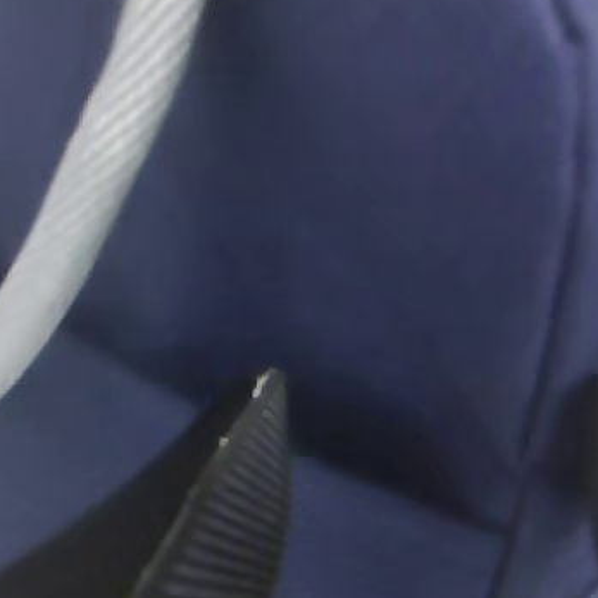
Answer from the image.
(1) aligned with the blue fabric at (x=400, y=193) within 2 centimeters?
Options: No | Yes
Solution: No
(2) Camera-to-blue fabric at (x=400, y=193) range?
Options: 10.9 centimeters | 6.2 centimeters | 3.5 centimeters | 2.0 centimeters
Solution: 10.9 centimeters
